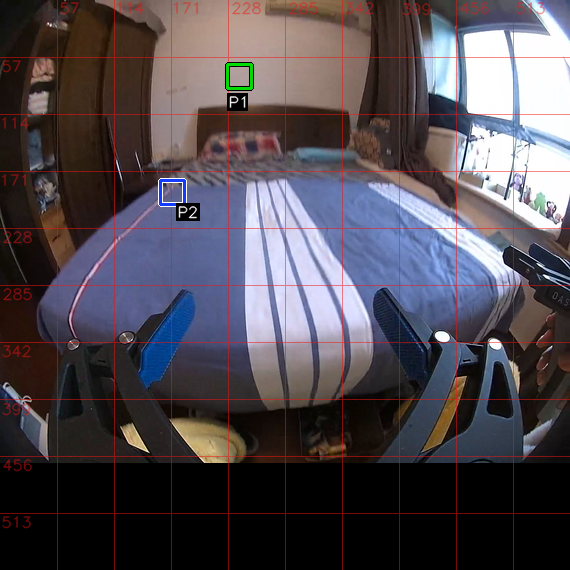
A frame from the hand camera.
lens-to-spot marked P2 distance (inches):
36.2
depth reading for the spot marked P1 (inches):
67.4
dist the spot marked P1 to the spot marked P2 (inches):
60.2
